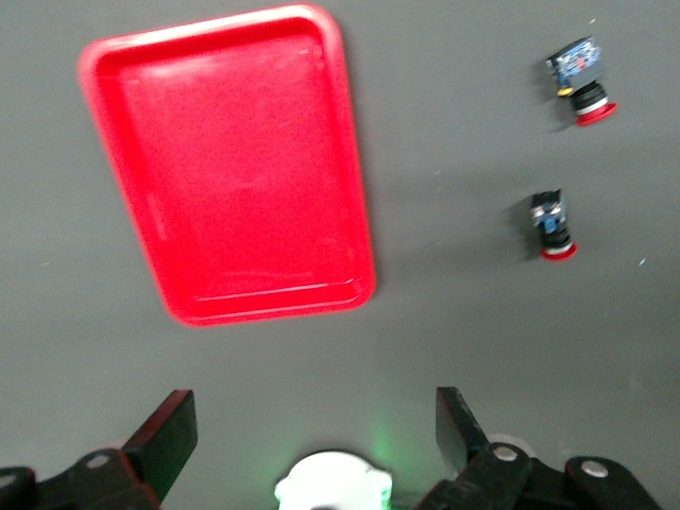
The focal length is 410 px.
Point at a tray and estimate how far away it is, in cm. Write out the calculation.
Location: (234, 158)
Edge pixels: (204, 21), (254, 320)
Size in pixels = √((254 - 204)² + (320 - 21)²) = 303 px
True size ≈ 33.1 cm
Distance from the camera = focal length × true size / size in pixels = 410 × 33.1 / 303 = 44.8 cm
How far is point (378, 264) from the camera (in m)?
0.513
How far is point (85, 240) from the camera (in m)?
0.515
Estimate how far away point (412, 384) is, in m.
0.584
